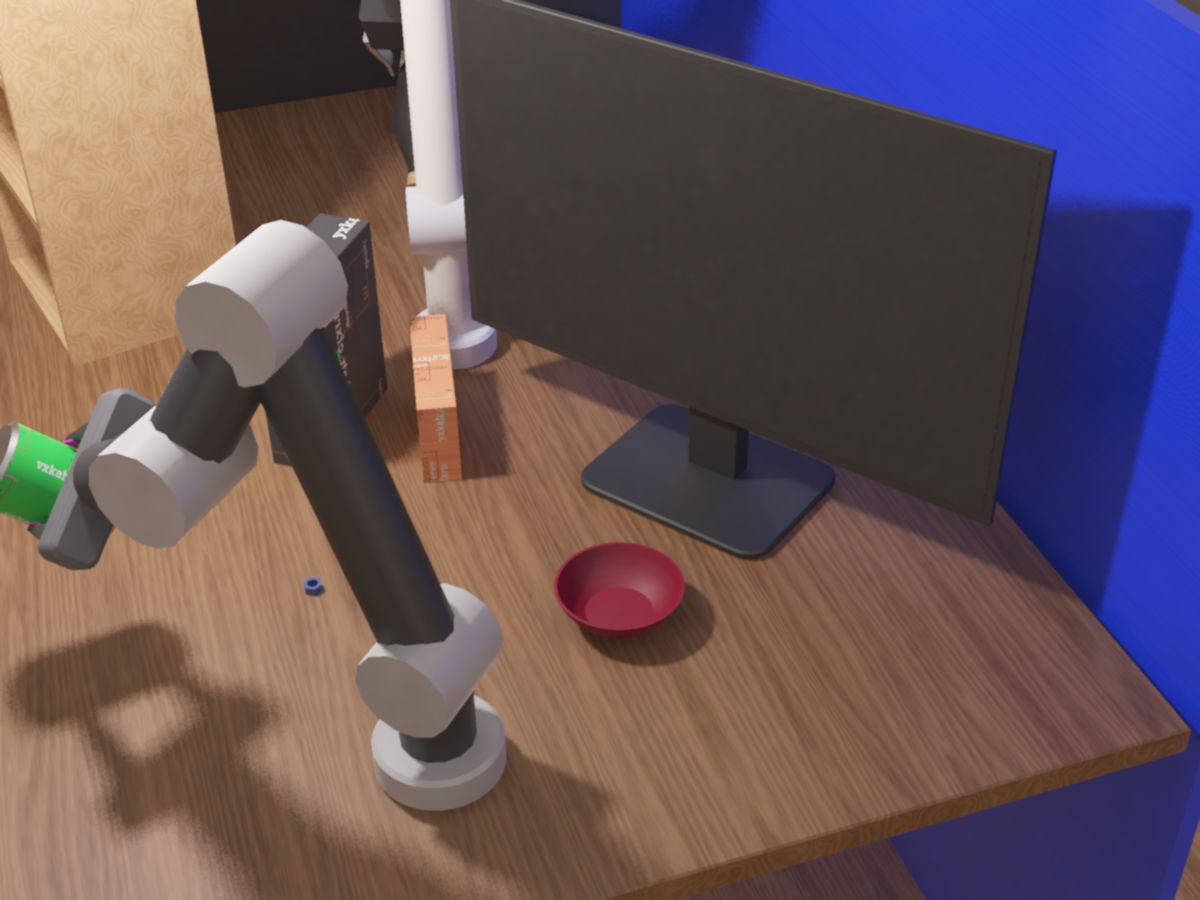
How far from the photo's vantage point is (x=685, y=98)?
1.448 meters

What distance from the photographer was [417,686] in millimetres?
1266

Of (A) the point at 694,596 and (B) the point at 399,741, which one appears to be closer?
(B) the point at 399,741

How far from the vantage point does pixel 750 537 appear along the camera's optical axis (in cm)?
159.9

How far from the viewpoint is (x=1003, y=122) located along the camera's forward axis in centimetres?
151.6

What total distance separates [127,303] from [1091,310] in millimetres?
1042

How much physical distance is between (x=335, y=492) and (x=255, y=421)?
1.969 feet

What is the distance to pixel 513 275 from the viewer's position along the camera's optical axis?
5.564ft

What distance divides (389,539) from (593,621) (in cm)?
33.3

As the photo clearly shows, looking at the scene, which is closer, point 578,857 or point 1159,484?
point 578,857

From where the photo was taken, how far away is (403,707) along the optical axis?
4.230ft

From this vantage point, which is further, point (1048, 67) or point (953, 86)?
point (953, 86)

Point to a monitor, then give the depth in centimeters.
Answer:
(747, 268), 150.5 centimeters

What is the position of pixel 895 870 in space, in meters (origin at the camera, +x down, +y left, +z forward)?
(0.534, -0.375, 2.107)

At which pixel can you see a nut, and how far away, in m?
(314, 583), 1.563 m

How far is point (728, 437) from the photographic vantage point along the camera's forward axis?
1.644m

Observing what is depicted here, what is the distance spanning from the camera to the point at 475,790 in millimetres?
1343

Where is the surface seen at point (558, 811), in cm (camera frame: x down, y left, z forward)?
(29.3, 3.4, 134.5)

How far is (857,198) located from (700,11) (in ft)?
2.857
